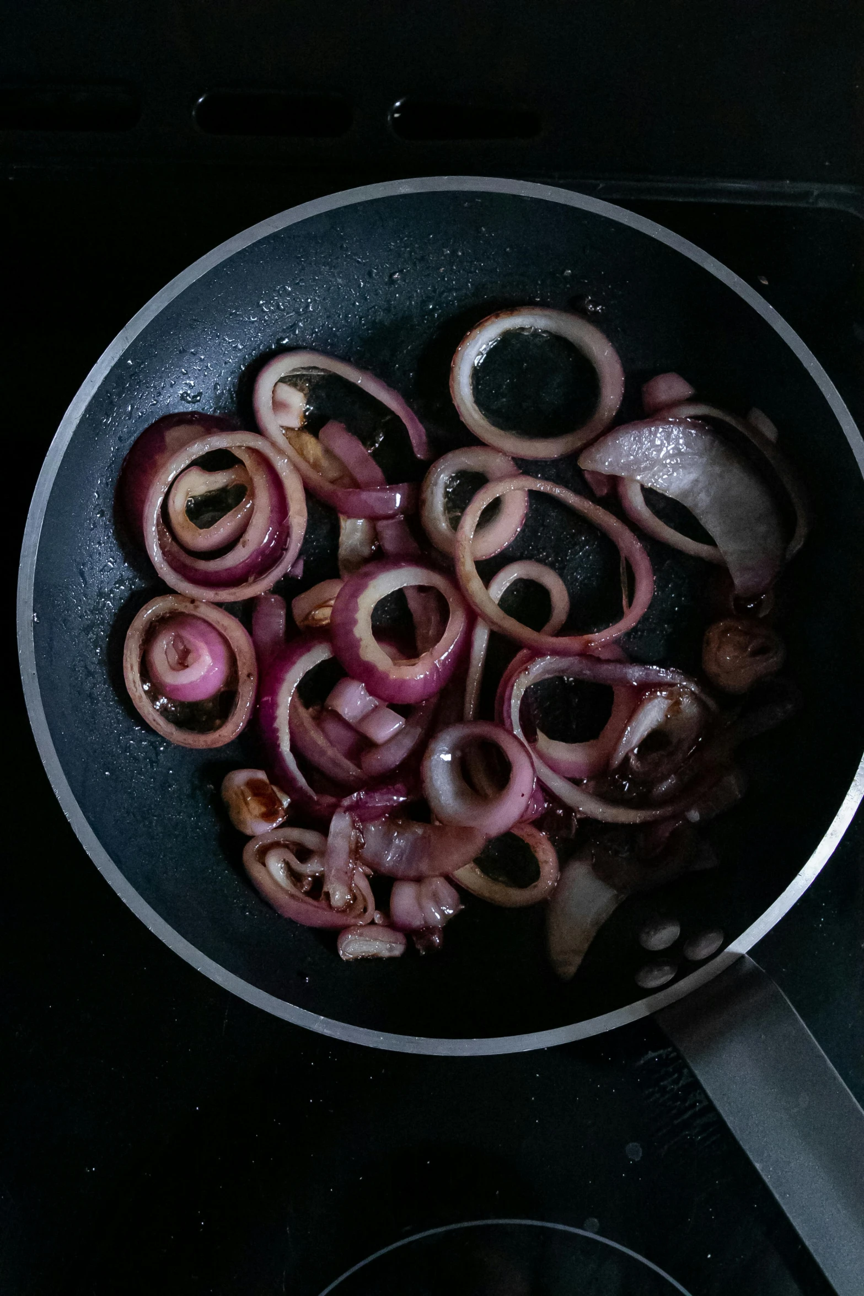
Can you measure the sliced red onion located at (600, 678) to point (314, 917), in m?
0.111
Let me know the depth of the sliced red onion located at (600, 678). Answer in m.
0.352
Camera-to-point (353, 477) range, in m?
0.367
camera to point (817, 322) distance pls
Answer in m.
0.356
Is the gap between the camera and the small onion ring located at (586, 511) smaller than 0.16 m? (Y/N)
N.
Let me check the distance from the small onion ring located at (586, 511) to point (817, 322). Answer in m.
0.091
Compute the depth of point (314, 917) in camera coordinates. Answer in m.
0.333
